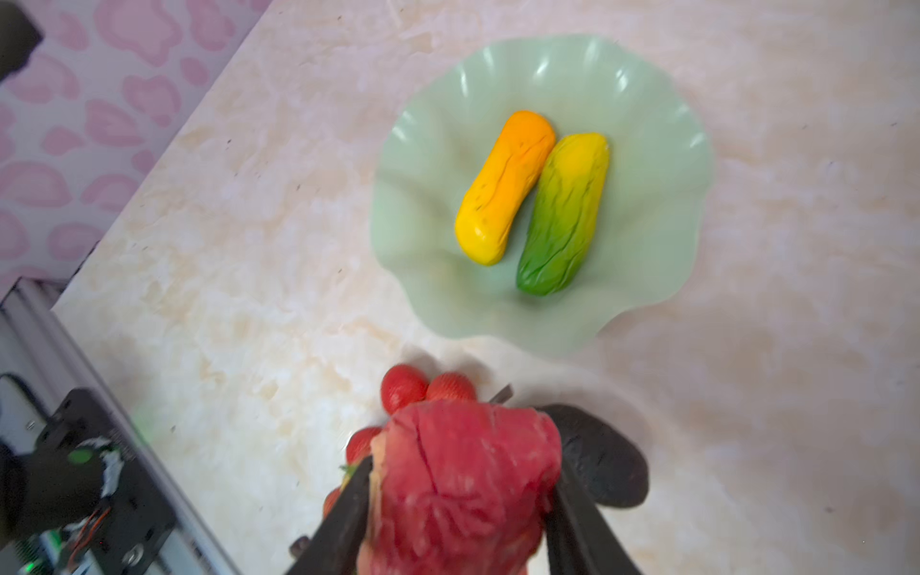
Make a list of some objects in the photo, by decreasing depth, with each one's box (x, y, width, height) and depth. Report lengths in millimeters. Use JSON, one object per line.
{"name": "orange yellow toy vegetable", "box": [455, 111, 101, 154], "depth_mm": 239}
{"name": "red strawberry", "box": [381, 364, 47, 51], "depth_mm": 236}
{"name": "red strawberry", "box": [345, 426, 37, 40], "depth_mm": 233}
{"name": "red strawberry", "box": [426, 372, 51, 29], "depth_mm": 225}
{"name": "yellow green toy vegetable", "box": [517, 133, 93, 163], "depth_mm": 221}
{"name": "light green scalloped bowl", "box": [371, 35, 342, 321], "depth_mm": 208}

